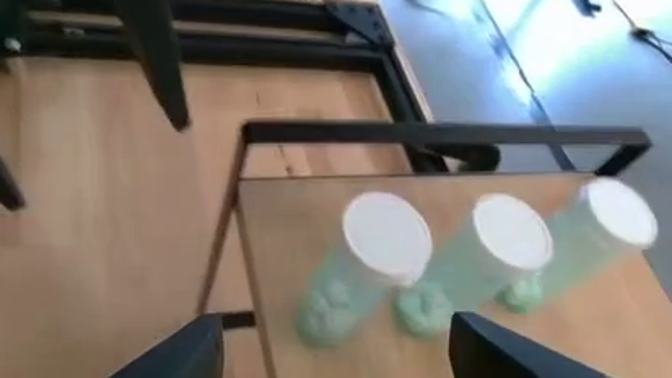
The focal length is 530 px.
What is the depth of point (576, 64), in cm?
220.9
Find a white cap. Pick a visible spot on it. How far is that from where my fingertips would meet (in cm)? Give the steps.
Where the fingertips would meet: at (345, 333), depth ≈ 10.9 cm
White cap: at (388, 235), depth ≈ 14.3 cm
Ahead = object depth − fingertip depth = 14.3 − 10.9 = 3.4 cm
Right of the fingertips ≈ 1.5 cm
Down from the fingertips ≈ -2.1 cm
Distance = √(ahead² + right² + down²) = √(3.4² + 1.5² + (-2.1)²) = 4.3 cm
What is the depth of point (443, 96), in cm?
184.9
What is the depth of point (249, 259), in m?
0.199
